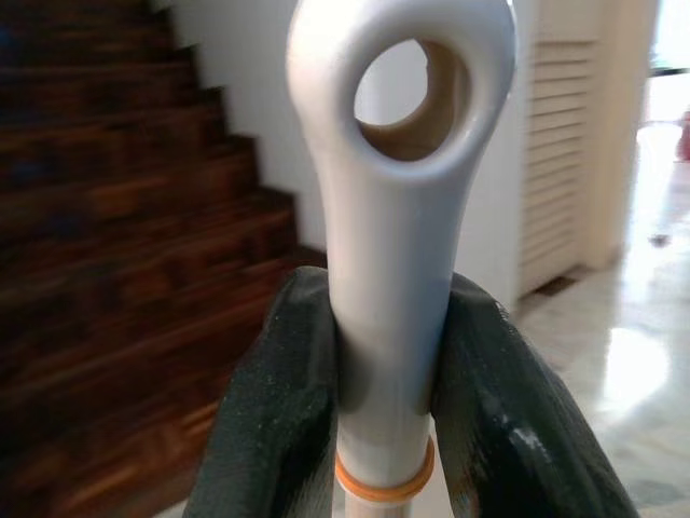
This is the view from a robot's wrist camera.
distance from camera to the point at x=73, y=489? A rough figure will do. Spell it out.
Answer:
Eighty-one centimetres.
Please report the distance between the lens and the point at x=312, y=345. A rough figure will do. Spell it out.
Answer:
Seven centimetres.
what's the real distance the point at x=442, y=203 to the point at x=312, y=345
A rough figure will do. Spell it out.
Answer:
Three centimetres.
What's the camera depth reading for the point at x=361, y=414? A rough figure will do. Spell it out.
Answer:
Nine centimetres.
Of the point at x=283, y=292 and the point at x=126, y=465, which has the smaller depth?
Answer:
The point at x=283, y=292.
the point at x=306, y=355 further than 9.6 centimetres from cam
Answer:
No.
